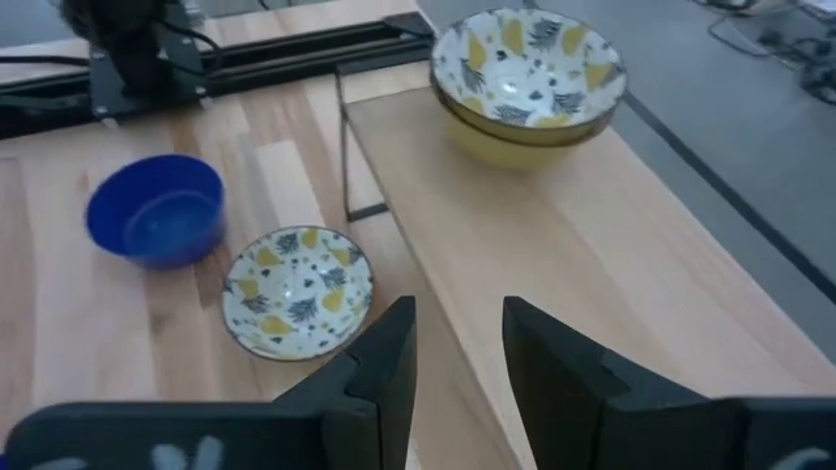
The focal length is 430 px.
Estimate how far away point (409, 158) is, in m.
0.303
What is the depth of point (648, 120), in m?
2.023
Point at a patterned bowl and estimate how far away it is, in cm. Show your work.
Position in the image: (297, 282)
Endpoints: (298, 227), (298, 359)
Span in the image = 359 - 227 = 132 px
Physical span ≈ 11.1 cm
Distance = focal length × physical span / span in the image = 430 × 11.1 / 132 = 36.2 cm
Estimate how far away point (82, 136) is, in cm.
48.1
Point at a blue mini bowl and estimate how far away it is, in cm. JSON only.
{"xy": [154, 209], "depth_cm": 43.1}
